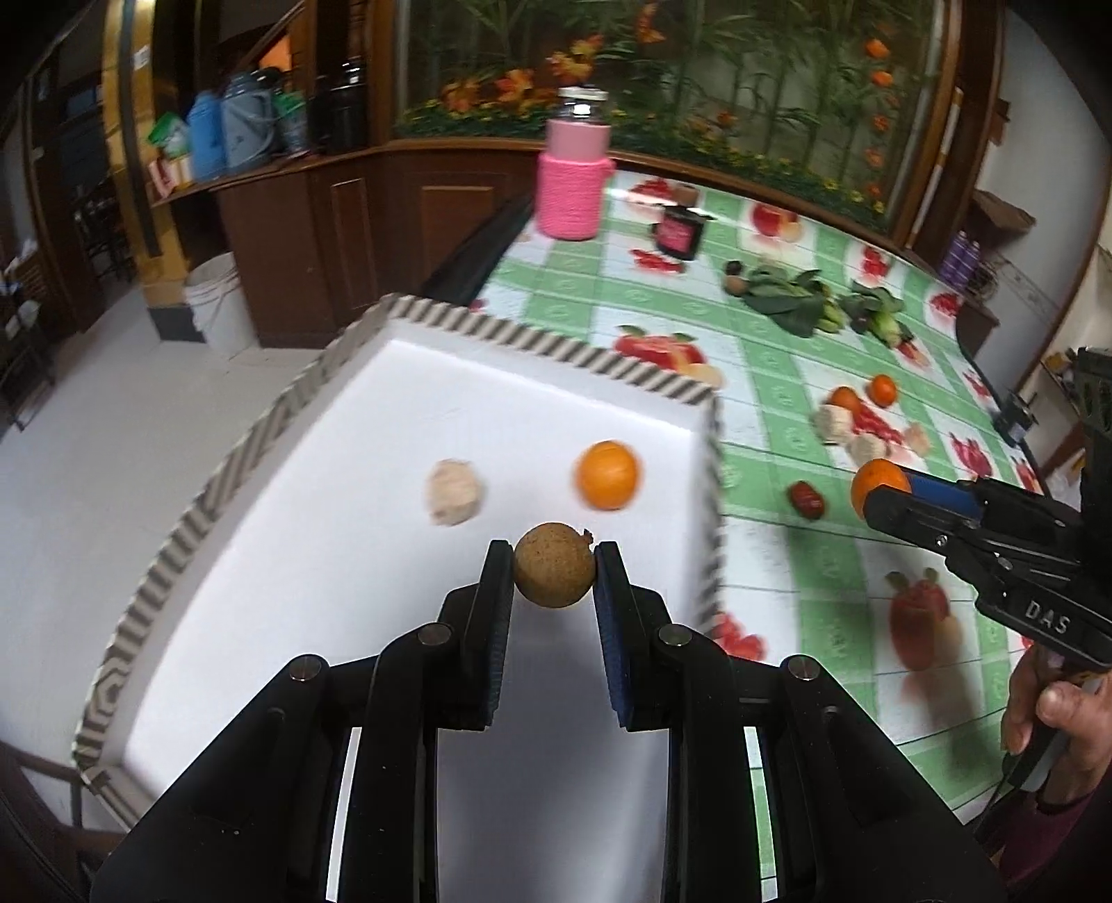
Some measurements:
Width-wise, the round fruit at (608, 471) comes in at three centimetres.
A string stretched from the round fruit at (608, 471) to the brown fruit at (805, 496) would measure thirteen centimetres.
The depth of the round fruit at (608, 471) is twenty centimetres.
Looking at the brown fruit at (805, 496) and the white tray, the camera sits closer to the white tray.
